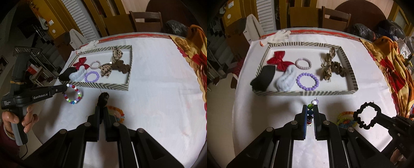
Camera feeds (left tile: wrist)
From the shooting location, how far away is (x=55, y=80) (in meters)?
2.091

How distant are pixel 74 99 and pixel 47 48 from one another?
330.2 centimetres

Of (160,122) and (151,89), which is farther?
(151,89)

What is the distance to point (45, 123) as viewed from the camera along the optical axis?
0.969 feet

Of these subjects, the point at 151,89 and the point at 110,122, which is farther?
the point at 151,89

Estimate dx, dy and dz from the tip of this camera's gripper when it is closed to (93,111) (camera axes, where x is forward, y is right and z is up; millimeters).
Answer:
(116, -24, -38)

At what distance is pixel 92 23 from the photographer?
87.8 cm

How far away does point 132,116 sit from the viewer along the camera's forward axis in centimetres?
19.2

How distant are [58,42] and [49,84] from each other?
1590 millimetres

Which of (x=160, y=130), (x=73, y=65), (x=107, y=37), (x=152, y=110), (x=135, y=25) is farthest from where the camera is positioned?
(x=135, y=25)

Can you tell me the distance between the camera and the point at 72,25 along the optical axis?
0.836 meters

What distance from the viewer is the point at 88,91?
0.299 meters

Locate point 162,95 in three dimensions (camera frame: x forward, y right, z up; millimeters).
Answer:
(182, 188, -22)

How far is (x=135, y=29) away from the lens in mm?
651

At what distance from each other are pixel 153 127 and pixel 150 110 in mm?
49

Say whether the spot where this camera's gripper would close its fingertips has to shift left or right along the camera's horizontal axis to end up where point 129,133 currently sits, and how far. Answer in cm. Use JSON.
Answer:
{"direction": "right", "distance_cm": 2.5}

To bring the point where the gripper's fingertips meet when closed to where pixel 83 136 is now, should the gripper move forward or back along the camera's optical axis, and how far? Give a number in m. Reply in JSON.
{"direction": "back", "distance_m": 0.070}

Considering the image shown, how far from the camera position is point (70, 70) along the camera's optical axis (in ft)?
1.222

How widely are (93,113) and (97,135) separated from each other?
180mm

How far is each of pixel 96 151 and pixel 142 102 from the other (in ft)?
0.636

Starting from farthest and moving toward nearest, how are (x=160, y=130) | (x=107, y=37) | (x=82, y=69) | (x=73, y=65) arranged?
(x=107, y=37)
(x=73, y=65)
(x=82, y=69)
(x=160, y=130)

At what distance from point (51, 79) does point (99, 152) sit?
8.454 feet

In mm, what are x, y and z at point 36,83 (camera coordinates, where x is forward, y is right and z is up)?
(2564, -2701, 202)

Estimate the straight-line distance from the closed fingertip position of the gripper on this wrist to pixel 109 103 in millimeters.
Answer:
114

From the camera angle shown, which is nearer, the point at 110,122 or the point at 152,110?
the point at 110,122

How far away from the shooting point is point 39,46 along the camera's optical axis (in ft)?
7.641

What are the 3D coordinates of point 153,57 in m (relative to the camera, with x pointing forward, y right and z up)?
(0.269, 0.232, 0.133)
